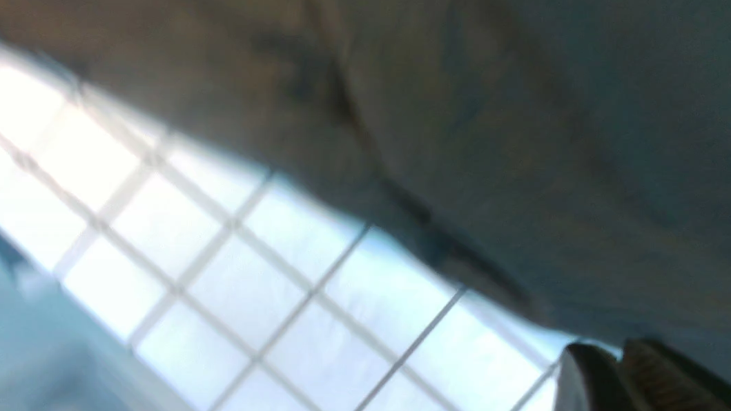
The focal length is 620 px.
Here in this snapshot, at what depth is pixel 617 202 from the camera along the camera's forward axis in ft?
0.890

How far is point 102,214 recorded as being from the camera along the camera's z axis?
0.299 m

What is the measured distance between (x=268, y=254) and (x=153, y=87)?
0.096 meters

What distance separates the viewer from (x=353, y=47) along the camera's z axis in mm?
280

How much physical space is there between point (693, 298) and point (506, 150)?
102mm

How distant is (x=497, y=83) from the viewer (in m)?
0.274

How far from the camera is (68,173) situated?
0.302 metres

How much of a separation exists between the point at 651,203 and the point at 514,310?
0.244 feet

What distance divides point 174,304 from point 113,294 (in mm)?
30

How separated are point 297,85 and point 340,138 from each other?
3.2 centimetres

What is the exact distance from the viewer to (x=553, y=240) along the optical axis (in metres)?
0.271

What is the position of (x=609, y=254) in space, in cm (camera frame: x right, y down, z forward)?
(10.5, 2.1, 26.9)

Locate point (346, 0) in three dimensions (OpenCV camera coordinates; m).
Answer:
(-0.009, -0.091, 0.280)

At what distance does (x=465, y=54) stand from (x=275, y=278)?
13.4 centimetres

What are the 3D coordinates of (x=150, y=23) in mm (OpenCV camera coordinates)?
(-101, -85, 297)

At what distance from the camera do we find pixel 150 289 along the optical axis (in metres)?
0.297

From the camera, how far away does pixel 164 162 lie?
29.9cm

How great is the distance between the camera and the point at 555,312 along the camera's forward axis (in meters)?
0.273
